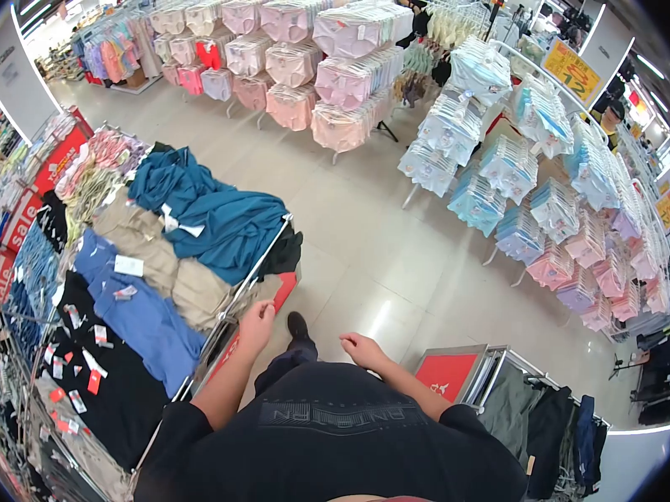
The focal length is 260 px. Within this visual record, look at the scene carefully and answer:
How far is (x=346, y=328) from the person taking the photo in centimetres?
156.2

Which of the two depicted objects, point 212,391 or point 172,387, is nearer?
point 212,391

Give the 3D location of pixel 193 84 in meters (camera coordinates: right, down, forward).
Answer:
(-1.320, -1.594, 1.794)

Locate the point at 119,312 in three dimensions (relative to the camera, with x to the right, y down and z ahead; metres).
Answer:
(-0.740, 0.213, 0.639)

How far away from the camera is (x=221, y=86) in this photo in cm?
174.2

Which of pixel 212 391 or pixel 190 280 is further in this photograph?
pixel 190 280

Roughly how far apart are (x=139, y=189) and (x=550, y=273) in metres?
2.333

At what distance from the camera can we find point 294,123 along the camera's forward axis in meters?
1.719

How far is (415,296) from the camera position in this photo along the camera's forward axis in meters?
1.673

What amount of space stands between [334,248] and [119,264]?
137.2cm

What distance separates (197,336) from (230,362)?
30.3cm

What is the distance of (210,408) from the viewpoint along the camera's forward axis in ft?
1.142

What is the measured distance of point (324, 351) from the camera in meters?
1.460

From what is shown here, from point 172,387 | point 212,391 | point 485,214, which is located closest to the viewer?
point 212,391

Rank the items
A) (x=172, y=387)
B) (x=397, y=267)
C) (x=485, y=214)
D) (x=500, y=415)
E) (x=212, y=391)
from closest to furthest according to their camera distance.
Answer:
1. (x=212, y=391)
2. (x=172, y=387)
3. (x=500, y=415)
4. (x=485, y=214)
5. (x=397, y=267)

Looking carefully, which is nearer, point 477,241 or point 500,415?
point 500,415

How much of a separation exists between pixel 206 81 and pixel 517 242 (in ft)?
8.864

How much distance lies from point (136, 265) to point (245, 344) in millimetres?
565

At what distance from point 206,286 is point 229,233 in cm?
18.5

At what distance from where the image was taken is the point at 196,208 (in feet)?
2.387

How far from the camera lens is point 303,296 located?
5.473ft

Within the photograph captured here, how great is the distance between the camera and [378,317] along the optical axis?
1616 mm

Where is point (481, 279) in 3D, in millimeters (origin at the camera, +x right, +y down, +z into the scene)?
(1150, 218, 1777)
